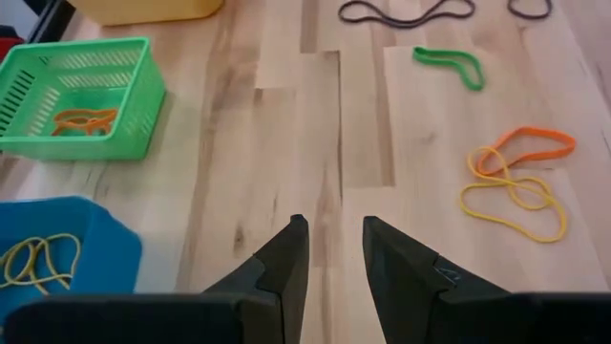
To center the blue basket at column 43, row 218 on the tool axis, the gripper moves 0.22 m to the left and 0.06 m down.
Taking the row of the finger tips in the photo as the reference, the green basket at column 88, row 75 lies above it.
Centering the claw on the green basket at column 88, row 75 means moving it 0.24 m to the left and 0.04 m up.
